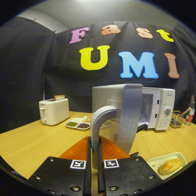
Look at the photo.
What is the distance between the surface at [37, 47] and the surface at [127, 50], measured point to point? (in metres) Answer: ~0.978 m
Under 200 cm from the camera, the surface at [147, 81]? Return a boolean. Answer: true
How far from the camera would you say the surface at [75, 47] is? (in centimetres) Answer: It's about 84.0 cm away.
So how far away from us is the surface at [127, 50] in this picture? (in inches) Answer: That's 27.5 in.
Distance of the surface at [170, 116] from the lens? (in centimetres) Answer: Close to 32.2 cm.
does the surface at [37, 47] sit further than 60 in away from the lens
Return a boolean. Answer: false
